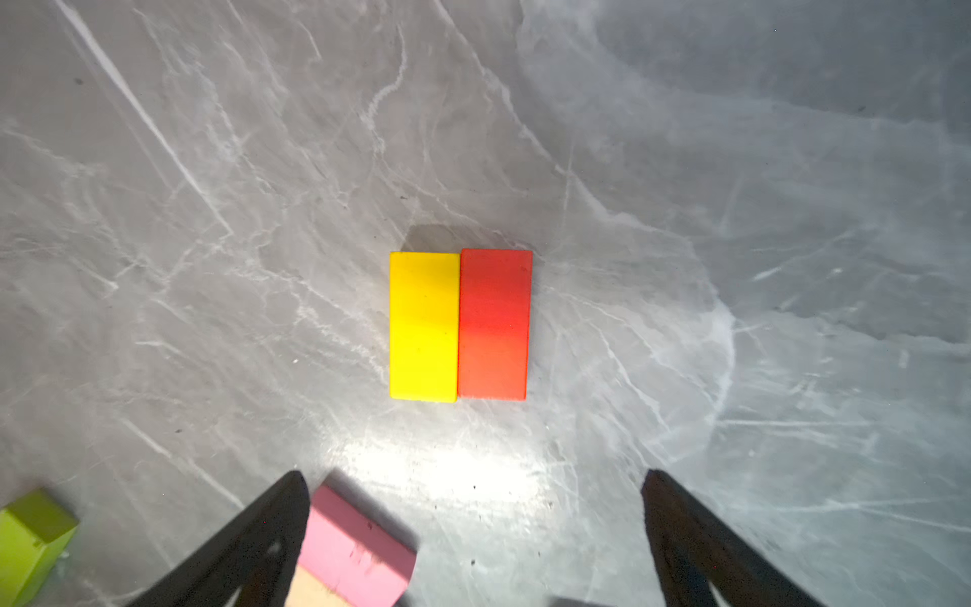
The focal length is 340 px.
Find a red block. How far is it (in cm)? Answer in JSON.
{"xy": [497, 270], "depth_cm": 14.1}
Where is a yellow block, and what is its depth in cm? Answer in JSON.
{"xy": [423, 272], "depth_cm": 14.3}
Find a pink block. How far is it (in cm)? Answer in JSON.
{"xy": [352, 555], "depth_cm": 16.2}
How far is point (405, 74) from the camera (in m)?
0.15
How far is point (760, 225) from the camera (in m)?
0.14
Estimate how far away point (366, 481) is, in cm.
17.3
